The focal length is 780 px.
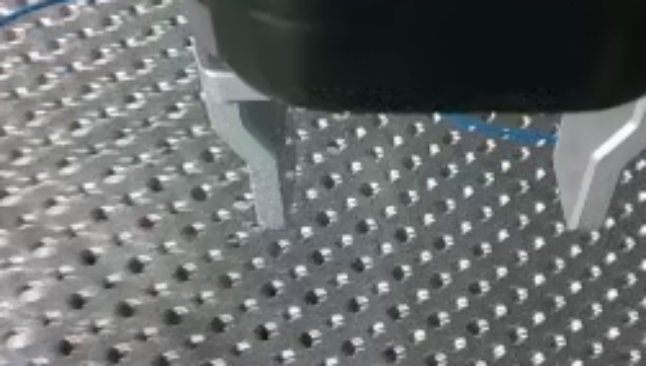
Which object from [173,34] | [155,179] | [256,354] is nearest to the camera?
[256,354]

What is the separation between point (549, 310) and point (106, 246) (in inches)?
8.39

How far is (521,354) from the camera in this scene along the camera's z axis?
37.2 centimetres

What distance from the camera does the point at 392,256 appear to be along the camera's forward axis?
37.8cm

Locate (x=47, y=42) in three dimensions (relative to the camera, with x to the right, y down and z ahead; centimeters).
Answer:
(-13.2, -6.8, 38.6)

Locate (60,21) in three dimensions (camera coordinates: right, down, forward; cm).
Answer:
(-12.8, -7.9, 39.1)

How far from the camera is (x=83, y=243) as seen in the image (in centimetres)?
35.3

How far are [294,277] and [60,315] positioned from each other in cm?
10.2

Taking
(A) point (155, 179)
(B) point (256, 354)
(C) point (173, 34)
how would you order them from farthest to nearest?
(C) point (173, 34) → (A) point (155, 179) → (B) point (256, 354)

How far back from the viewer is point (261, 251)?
1.204ft

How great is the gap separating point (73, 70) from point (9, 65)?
2.8cm

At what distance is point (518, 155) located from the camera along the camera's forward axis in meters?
0.417

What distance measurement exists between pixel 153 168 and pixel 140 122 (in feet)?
0.081

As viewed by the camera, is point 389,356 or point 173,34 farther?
point 173,34

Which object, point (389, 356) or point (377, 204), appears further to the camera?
point (377, 204)

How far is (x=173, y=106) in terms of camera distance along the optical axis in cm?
38.7

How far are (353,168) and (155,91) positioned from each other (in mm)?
104

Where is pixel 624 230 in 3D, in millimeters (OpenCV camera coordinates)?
(161, 25, 409)

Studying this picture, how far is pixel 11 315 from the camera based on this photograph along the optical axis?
1.106 feet

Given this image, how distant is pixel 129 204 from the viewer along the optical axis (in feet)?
1.198

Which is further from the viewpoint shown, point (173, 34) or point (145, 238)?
point (173, 34)

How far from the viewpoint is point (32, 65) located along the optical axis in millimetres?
380

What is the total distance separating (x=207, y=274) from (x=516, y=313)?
0.150 metres
